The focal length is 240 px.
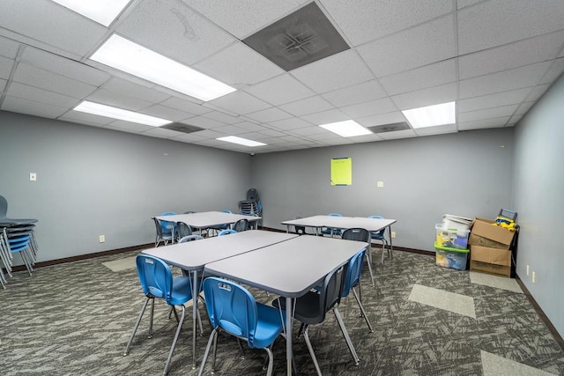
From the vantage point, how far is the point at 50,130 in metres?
4.20

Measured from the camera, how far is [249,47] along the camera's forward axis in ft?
6.59

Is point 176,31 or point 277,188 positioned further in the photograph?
point 277,188

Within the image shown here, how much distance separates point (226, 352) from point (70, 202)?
4.37 meters

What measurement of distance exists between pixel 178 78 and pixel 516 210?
5301 mm

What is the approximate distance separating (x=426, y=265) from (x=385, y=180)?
6.70ft

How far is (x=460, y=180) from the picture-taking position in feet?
15.3

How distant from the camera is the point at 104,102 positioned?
10.9 ft

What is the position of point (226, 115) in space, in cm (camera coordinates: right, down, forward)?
(-92, -118, 388)

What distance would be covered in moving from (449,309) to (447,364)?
1.06 meters

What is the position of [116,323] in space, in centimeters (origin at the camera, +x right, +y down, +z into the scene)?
(-168, 138, 241)

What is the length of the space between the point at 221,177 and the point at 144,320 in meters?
5.07

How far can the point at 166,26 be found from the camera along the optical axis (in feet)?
5.77

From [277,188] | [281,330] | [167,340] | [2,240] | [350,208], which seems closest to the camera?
[281,330]

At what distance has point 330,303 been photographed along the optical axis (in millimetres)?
1698

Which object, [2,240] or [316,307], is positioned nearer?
[316,307]

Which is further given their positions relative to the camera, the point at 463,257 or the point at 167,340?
the point at 463,257

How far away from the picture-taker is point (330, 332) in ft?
7.45

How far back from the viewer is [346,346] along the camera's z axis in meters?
2.06

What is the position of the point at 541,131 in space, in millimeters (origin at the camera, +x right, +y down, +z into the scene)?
(3051, -663, 2787)

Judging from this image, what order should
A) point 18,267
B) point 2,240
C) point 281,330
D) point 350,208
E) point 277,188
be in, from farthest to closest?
point 277,188
point 350,208
point 18,267
point 2,240
point 281,330

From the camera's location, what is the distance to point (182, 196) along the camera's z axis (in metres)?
6.21

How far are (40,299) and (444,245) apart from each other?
596 cm
